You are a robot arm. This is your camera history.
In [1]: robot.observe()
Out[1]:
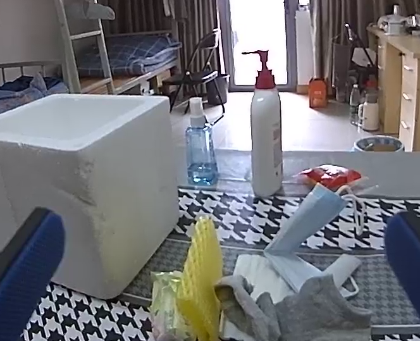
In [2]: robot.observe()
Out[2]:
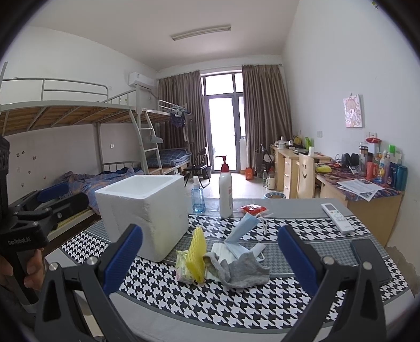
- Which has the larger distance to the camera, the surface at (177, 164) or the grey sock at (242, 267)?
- the surface at (177, 164)
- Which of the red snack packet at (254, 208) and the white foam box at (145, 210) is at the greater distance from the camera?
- the red snack packet
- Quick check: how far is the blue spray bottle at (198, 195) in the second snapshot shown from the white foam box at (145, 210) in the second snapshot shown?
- about 286mm
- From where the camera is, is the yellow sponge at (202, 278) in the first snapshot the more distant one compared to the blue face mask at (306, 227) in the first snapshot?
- nope
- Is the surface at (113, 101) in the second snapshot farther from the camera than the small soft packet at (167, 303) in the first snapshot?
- yep
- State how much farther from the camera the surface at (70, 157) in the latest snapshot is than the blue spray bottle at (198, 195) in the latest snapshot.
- about 1215mm
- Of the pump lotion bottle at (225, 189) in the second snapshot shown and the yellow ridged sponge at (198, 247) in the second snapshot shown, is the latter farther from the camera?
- nope
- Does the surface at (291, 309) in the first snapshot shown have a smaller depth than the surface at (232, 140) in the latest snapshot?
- yep
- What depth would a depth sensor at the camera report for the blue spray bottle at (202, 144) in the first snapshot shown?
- about 572mm
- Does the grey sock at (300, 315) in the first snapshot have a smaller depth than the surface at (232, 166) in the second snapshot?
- yep
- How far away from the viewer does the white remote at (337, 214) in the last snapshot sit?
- about 395mm
